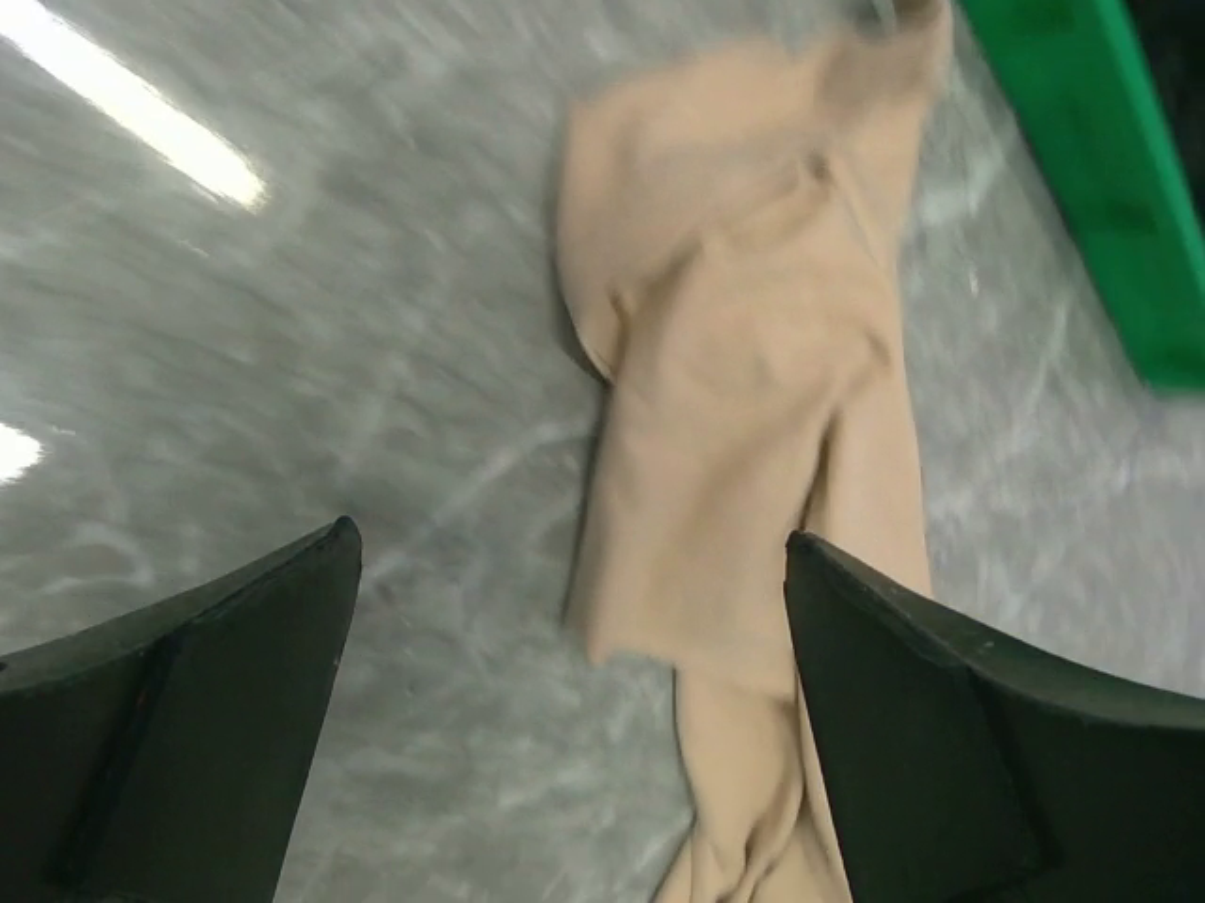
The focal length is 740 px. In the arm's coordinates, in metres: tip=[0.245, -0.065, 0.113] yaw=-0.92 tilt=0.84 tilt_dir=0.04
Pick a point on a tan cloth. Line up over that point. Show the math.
Tan cloth: at (739, 187)
Where the gripper would land: (402, 446)
Gap right in the picture ≈ 0.111 m
Gap up in the picture ≈ 0.085 m
Picture right, in the arm's axes = (cos(yaw), sin(yaw)) = (cos(-0.92), sin(-0.92)) = (0.606, -0.796)
Picture up, in the arm's axes = (-sin(yaw), cos(yaw)) = (0.796, 0.606)
Move = gap right × picture right + gap up × picture up = 0.111 × (0.606, -0.796) + 0.085 × (0.796, 0.606) = (0.135, -0.037) m
New position = tip + move = (0.245, -0.065) + (0.135, -0.037) = (0.380, -0.102) m
Length of the move = √(0.135² + (-0.037)²) = 0.140 m
Lined up before moving (within 0.02 m)? 0.140 ≥ 0.02, so no
